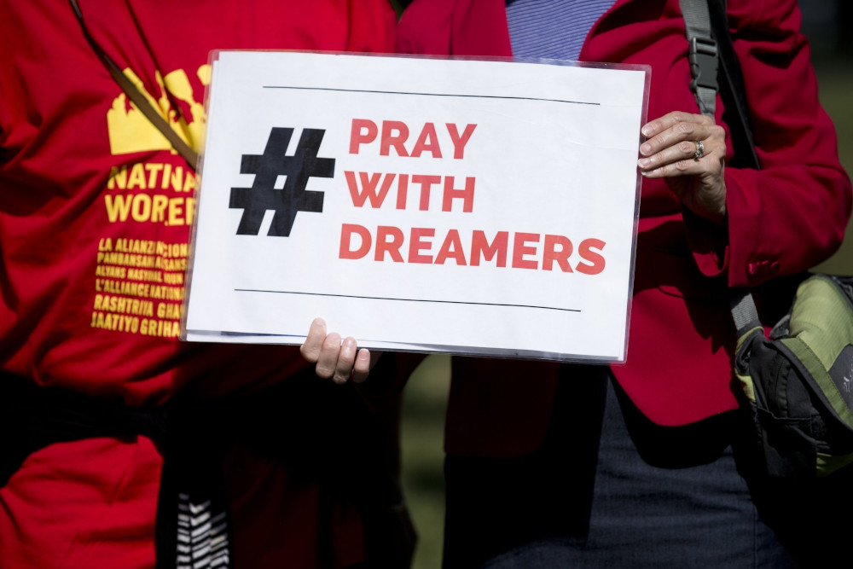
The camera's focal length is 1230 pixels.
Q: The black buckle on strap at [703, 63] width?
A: 0.03 metres
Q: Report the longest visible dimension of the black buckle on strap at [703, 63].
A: 0.05 metres
